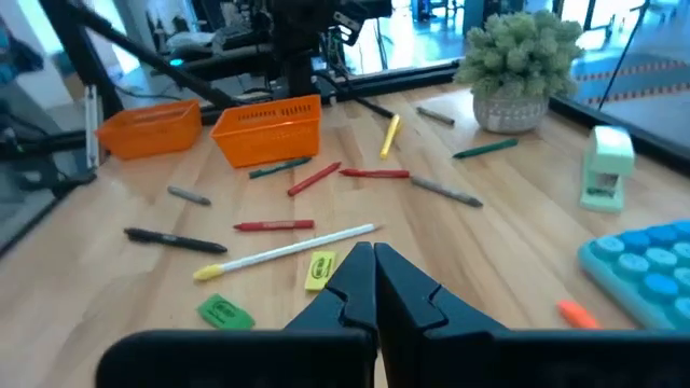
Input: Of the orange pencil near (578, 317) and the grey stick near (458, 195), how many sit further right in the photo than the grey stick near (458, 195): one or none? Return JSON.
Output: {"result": "one"}
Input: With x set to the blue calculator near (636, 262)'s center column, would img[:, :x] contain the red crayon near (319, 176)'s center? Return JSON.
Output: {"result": "yes"}
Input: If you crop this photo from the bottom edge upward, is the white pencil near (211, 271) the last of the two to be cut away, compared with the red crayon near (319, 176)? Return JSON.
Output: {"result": "no"}
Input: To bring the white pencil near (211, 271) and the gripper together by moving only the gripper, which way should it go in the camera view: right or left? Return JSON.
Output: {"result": "left"}
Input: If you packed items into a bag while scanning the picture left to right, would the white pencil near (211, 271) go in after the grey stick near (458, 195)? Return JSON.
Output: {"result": "no"}
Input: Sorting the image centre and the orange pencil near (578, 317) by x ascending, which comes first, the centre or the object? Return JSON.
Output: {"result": "the centre"}
